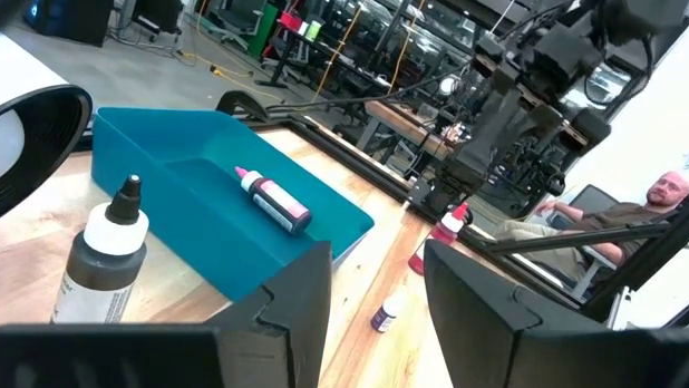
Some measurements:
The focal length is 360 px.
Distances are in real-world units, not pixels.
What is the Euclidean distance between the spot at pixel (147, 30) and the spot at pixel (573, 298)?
4.208 m
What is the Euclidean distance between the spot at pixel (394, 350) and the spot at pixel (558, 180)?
1.864 m
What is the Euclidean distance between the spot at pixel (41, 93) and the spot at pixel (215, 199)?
0.265 m
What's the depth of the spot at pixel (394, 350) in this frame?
About 0.359 m.
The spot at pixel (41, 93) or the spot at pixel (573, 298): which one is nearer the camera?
The spot at pixel (41, 93) is nearer the lens.
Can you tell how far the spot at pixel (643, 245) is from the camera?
Maybe 0.660 m.
